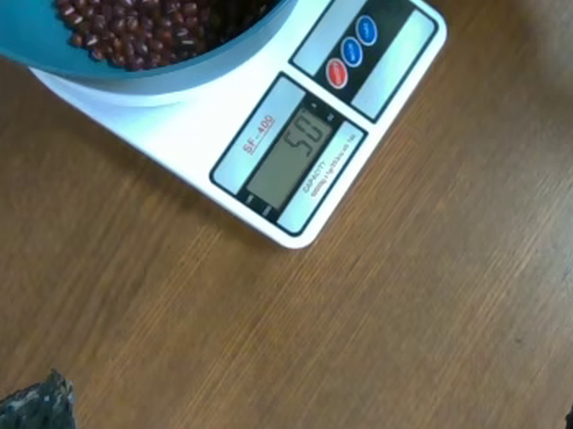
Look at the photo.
Input: State whether the display appears left or right of the gripper. Use a full sentence.
Output: With the gripper as reference, the display sits to the left.
Input: What is the current distance between the fingertips and the scale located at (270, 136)? In centimetres, please. Use a full sentence.
Output: Distance from the claw tips to the scale is estimated at 19.9 cm.
Input: What advance is still needed to bring the fingertips level with the display? In centimetres, please. Use a full sentence.
Output: In the gripper's forward direction, the gap from the tips to the display measures 20.0 cm.
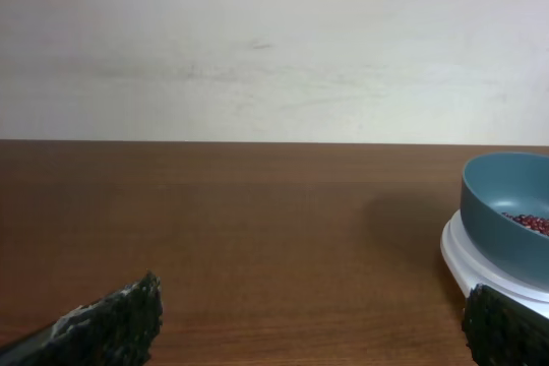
Input: State whether the bowl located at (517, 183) appears left or right of the gripper. Use a full sentence.
Output: With the gripper as reference, the bowl sits to the right.
Input: What advance is still needed to bring the fingertips level with the bowl? In centimetres, please. Use a full sentence.
Output: In the gripper's forward direction, the gap from the tips to the bowl measures 26.5 cm.
